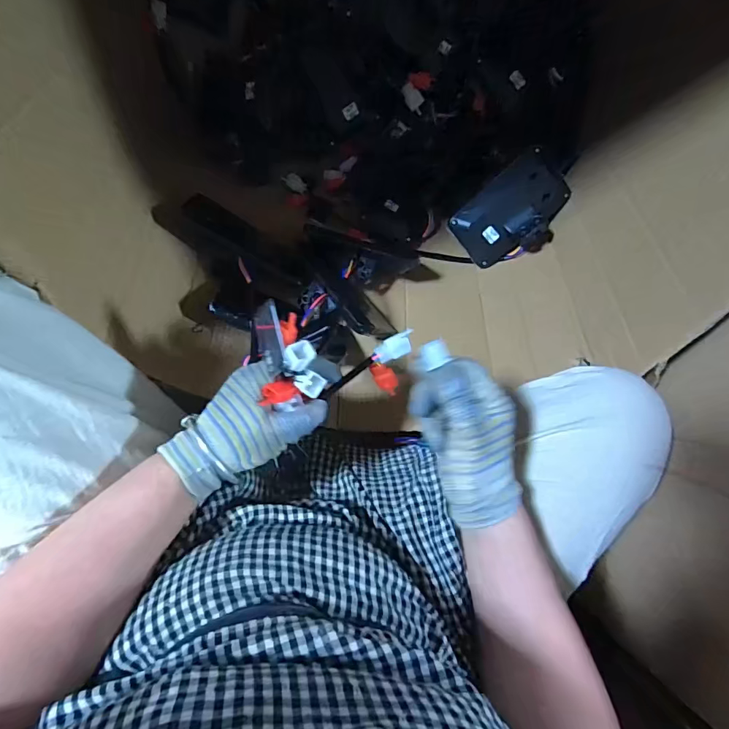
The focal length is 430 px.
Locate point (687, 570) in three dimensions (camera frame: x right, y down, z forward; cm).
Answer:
(29.4, 18.7, 39.3)

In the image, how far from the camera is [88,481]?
1.036 feet

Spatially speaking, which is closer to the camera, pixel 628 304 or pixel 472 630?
pixel 472 630

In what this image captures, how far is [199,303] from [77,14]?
292 mm

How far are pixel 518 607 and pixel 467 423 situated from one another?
0.139 m

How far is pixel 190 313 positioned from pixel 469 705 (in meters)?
0.440

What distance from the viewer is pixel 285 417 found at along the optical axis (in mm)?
347

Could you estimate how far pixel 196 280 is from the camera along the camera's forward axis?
53.0 centimetres

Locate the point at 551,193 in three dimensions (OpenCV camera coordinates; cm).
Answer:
(26.4, -24.2, 61.1)

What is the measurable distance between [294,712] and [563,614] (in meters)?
0.218

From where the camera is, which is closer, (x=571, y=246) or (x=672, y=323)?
(x=672, y=323)

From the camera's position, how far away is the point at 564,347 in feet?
1.685

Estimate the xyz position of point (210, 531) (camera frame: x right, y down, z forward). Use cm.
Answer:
(-12.6, 13.6, 35.3)

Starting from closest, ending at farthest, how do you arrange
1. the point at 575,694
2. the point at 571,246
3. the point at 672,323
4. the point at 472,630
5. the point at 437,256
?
the point at 575,694 < the point at 472,630 < the point at 672,323 < the point at 571,246 < the point at 437,256

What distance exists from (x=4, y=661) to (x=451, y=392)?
1.061ft

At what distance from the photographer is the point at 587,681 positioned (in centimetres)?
30.2

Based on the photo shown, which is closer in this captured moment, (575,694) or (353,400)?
(575,694)

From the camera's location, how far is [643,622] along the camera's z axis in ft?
1.419

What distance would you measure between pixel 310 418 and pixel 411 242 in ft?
1.330

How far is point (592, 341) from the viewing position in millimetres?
491

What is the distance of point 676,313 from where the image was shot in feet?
1.311

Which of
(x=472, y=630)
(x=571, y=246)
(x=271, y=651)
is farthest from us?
(x=571, y=246)

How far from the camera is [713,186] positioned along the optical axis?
401mm
